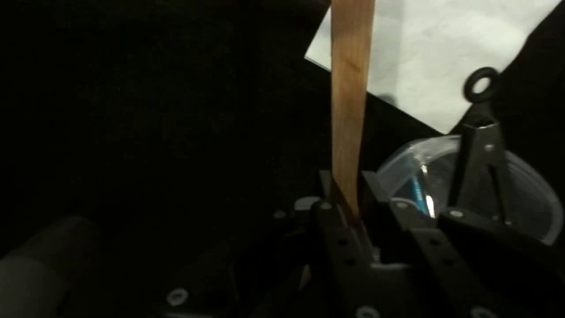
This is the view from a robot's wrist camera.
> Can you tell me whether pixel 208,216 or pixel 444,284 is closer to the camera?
It's pixel 444,284.
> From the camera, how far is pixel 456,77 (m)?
Estimated at 0.299 m.
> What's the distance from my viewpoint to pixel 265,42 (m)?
Close to 0.290 m.
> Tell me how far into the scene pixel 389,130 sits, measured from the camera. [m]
About 0.322 m.
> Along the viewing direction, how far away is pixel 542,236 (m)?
Close to 0.275 m.
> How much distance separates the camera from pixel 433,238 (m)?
That's 0.100 m.
